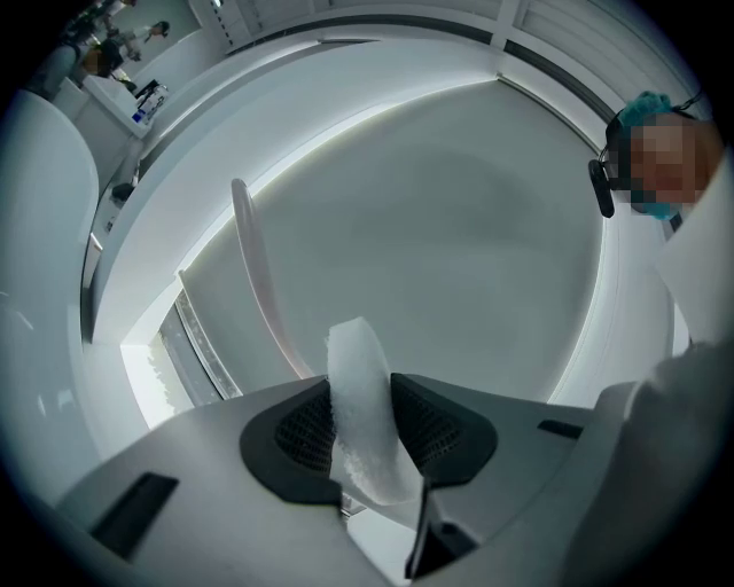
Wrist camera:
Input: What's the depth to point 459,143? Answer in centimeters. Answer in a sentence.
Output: The camera sees point 459,143 at a depth of 34.6 cm.
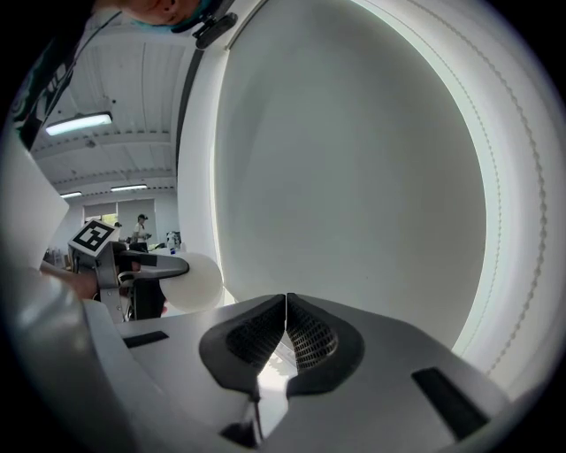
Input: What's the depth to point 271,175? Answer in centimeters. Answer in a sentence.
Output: The camera sees point 271,175 at a depth of 26.5 cm.
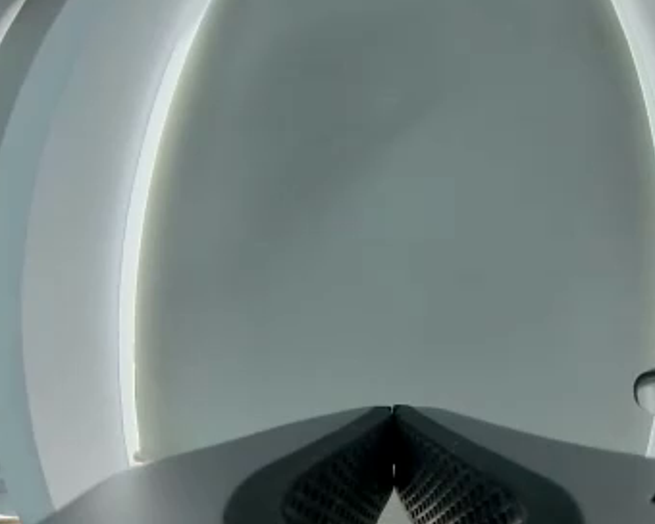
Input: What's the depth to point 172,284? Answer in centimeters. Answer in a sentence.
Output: The camera sees point 172,284 at a depth of 40.0 cm.
